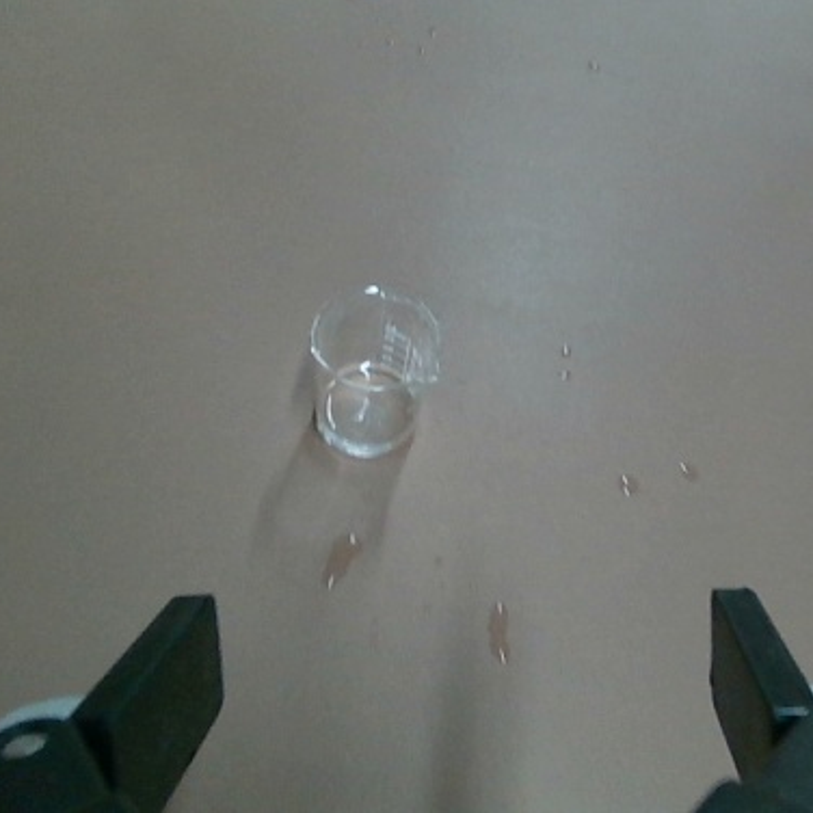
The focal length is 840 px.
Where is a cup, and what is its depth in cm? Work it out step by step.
Pixel: (377, 338)
Edges: (316, 371), (437, 371)
Span in pixels = 437 - 316 = 121 px
Physical span ≈ 5.4 cm
Depth = focal length * physical span / span in pixels = 840 * 5.4 / 121 = 37.5 cm
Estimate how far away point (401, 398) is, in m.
0.373
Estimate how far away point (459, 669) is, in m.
0.306
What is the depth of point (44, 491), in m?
0.316
